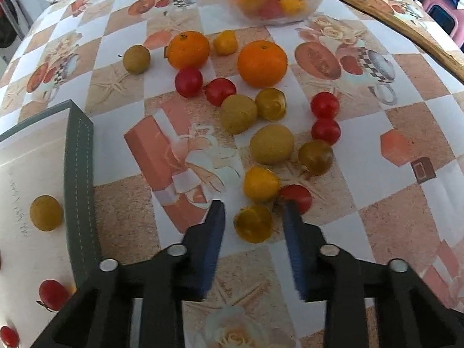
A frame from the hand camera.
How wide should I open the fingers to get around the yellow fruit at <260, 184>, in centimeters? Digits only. 2.1
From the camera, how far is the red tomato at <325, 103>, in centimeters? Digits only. 15.5
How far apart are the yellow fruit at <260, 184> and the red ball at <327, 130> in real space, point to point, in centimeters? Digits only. 5.8
